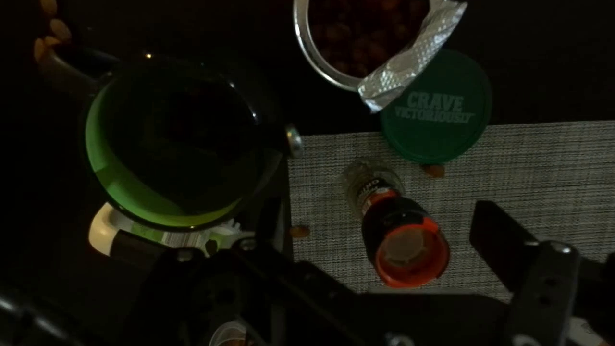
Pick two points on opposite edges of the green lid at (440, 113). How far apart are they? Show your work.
Physical span ≈ 8.5 cm
Edge pixels: (401, 154), (482, 70)
Apparent span = √((482 - 401)² + (154 - 70)²) = 117 px
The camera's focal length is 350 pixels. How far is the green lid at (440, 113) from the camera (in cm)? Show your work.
Distance = focal length × physical span / apparent span = 350 × 8.5 / 117 = 25.4 cm
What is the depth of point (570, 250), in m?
0.115
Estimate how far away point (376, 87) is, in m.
0.208
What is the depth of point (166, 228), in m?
0.180
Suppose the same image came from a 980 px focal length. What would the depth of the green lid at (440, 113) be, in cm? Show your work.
Distance = focal length × physical span / apparent span = 980 × 8.5 / 117 = 71.2 cm
